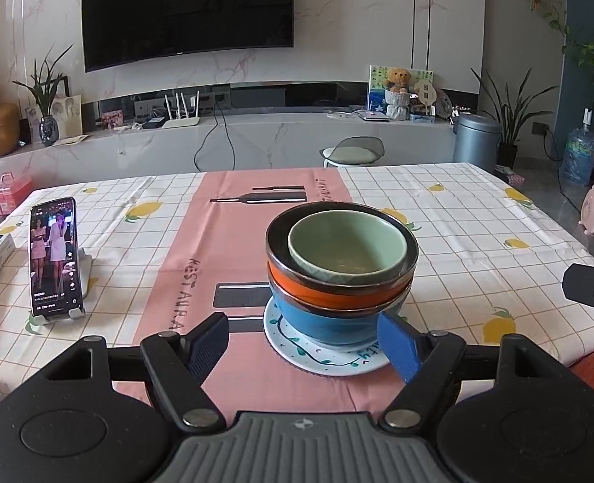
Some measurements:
What is the direct line distance between the worktop seen at (461, 224) and the spot at pixel (278, 325)? Tell me briefly.
14.3 inches
So how far away from us is the plate seen at (302, 355) in this picture? Tell me briefly.
Depth: 11.0 inches.
Need depth of the worktop seen at (461, 224) from the camera. Tell me briefly.
Roughly 20.0 inches.
What is the depth value of the spot at pixel (289, 149)? Tell me briefly.
The camera is 64.2 inches from the spot at pixel (289, 149).
Would the spot at pixel (451, 160) be more than 100 inches from the camera in this shot? Return a boolean.
False
Give me the range from the camera to the spot at pixel (218, 286). Tell me briefly.
Around 14.9 inches.
Along the viewing direction, how far away is the spot at pixel (278, 325)? Tell me briefly.
12.0 inches, roughly.
